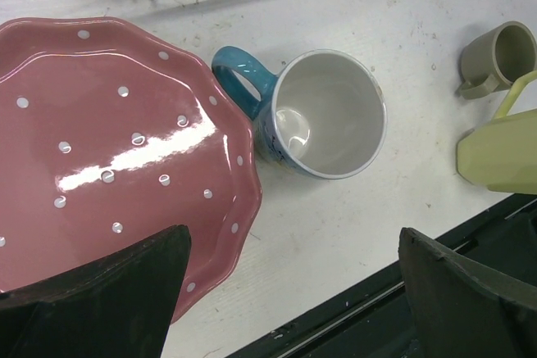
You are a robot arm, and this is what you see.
Someone who gets it wrong says the mug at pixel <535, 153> is on which side of the gripper in the camera view, right or left?
=> Left.
In the camera view, which side of the mug, left or right, faces away from the gripper?
=> Right.
In a right-to-left scan of the image, is the pink plate at pixel <106, 131> met after or before the midpoint?
=> After.
